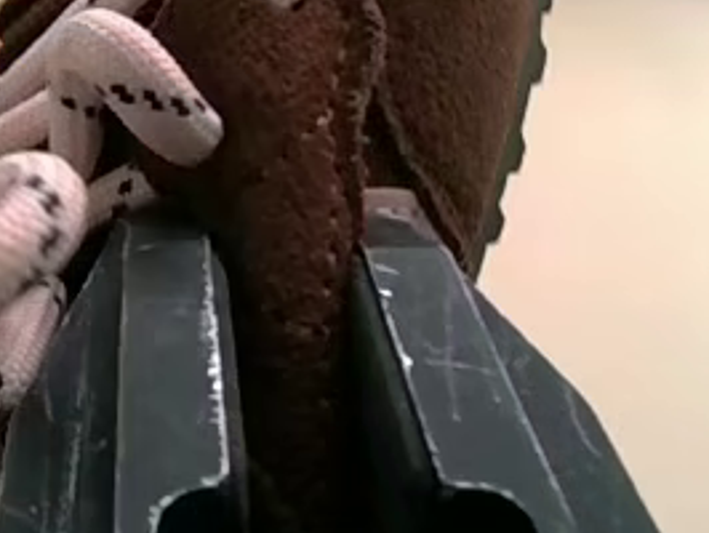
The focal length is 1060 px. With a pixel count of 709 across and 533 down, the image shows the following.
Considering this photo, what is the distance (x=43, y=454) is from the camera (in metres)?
0.06

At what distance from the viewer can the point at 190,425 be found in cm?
6.2

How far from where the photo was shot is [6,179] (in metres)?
0.08

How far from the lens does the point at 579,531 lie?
61mm

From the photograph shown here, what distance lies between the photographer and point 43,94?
9.0 centimetres

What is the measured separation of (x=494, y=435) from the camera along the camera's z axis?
6.5 centimetres

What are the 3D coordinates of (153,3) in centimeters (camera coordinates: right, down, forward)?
(-1.9, -2.4, 9.5)

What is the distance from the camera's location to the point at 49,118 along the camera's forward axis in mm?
89

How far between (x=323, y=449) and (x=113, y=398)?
0.64 inches

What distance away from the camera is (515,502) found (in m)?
0.06

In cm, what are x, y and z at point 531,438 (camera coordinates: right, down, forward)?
(1.0, 1.0, 6.6)

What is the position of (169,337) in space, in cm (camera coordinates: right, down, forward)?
(-1.2, 0.5, 6.8)

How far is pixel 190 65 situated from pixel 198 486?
0.134 ft

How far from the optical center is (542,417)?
67 mm
